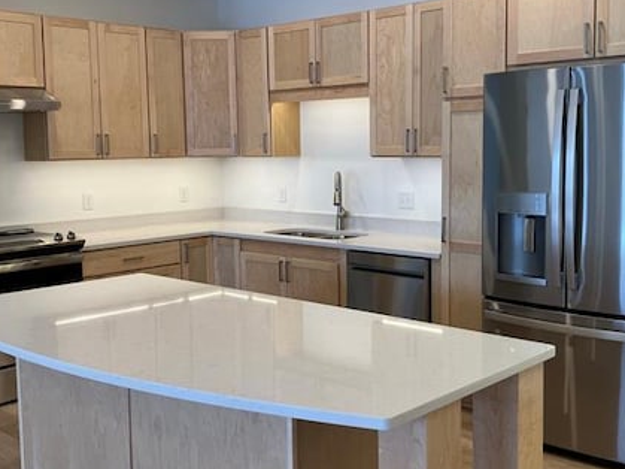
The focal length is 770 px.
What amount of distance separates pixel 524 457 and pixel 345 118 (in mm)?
3392

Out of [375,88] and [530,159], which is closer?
[530,159]

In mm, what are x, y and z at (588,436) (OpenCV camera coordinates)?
(1237, 905, 3420)

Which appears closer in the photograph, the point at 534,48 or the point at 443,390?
the point at 443,390

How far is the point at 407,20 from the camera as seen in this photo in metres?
4.29

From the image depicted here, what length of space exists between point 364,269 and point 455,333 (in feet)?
6.70

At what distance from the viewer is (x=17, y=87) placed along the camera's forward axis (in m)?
4.56

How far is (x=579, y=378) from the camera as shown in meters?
3.43

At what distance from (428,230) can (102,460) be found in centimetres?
261

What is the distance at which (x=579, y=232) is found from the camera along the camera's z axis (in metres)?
3.32

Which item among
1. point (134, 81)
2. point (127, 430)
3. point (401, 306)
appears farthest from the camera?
point (134, 81)

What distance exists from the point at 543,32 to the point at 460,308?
4.74 ft

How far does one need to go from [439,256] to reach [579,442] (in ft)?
3.79

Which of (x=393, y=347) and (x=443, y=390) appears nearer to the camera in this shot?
(x=443, y=390)

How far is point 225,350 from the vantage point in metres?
2.17

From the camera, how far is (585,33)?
341 centimetres

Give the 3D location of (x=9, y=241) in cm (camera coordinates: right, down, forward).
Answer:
(-178, 4, 456)

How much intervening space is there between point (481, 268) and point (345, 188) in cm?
155

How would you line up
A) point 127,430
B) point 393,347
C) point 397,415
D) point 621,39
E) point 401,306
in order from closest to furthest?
point 397,415 → point 393,347 → point 127,430 → point 621,39 → point 401,306

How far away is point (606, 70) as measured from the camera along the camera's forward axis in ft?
10.5

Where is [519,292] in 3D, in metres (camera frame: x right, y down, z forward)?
(0.97, 0.27, 3.58)

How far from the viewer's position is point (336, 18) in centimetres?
466

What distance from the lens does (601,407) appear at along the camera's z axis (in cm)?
337
